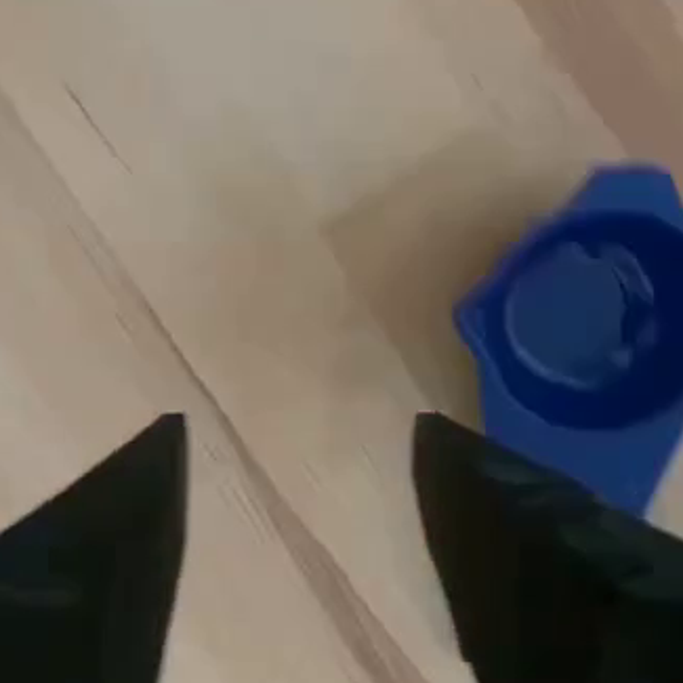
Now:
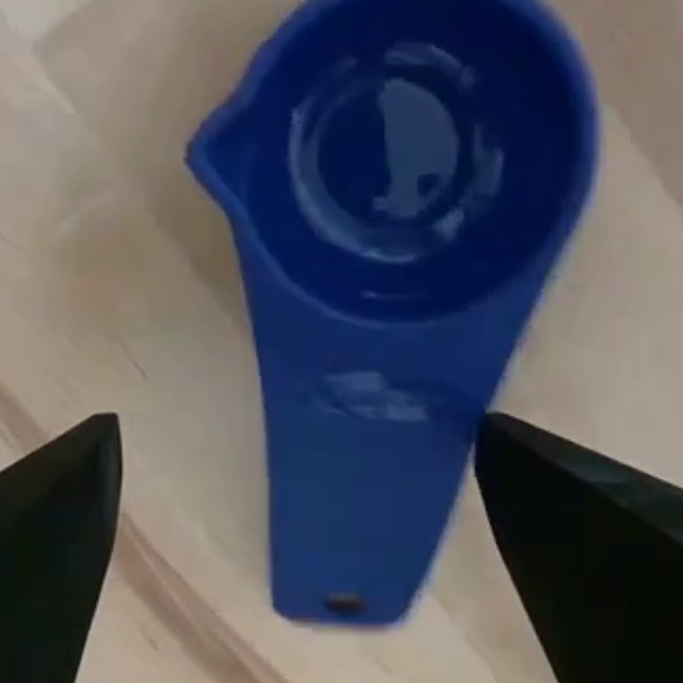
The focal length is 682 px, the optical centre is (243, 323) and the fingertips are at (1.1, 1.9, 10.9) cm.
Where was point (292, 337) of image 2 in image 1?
[511, 441]
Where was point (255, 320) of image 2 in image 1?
[486, 422]
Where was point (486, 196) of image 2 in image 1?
[647, 344]
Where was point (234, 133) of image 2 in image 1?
[484, 302]
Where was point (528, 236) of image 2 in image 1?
[682, 377]
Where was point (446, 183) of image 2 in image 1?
[617, 336]
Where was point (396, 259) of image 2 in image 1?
[582, 384]
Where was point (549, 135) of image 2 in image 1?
out of view
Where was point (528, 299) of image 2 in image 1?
[679, 425]
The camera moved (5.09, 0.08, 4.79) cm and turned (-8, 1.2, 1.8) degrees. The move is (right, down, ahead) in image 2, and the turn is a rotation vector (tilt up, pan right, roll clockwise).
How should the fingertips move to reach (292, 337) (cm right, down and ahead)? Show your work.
In image 1: (511, 441)
Lens distortion: small
Corrected for the turn = (511, 441) rotated by (8, -1.2, -1.8) degrees = (493, 336)
Disparity in x = 493 - 292 = 201 px
Pixels from centre = 493 - 243 = 250 px
Depth = (focal length * move right - pixels from centre * move ahead) / disparity = (682 * 5.09 - 250 * 4.79) / 201 = (3471.38 - 1197.5) / 201 = 2273.88 / 201 = 11.3 cm
Right of the camera = (x - centre x) * depth / focal length = (292 - 243) * 11.3 / 682 = 0.8 cm
Down from the camera = (y - centre y) * depth / focal length = (337 - 323) * 11.3 / 682 = 0.2 cm
From the fingertips = (right, down, depth) - fingertips = (0.8, 0.2, 11.3) - (1.1, 1.9, 10.9) = (-0.3, -1.7, 0.4) cm
Is that point where the fingertips would close? maybe
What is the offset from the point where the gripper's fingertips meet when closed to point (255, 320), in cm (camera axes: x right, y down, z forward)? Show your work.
In image 1: (486, 422)
Lens distortion: small
Corrected for the turn = (486, 422) rotated by (8, -1.2, -1.8) degrees = (469, 318)
Disparity in x = 469 - 255 = 214 px
Pixels from centre = 469 - 243 = 226 px
Depth = (focal length * move right - pixels from centre * move ahead) / disparity = (682 * 5.09 - 226 * 4.79) / 214 = (3471.38 - 1082.54) / 214 = 2388.84 / 214 = 11.2 cm
Right of the camera = (x - centre x) * depth / focal length = (255 - 243) * 11.2 / 682 = 0.2 cm
Down from the camera = (y - centre y) * depth / focal length = (320 - 323) * 11.2 / 682 = 0.0 cm
From the fingertips = (right, down, depth) - fingertips = (0.2, 0.0, 11.2) - (1.1, 1.9, 10.9) = (-0.9, -1.9, 0.3) cm
Is that point where the fingertips would close? maybe
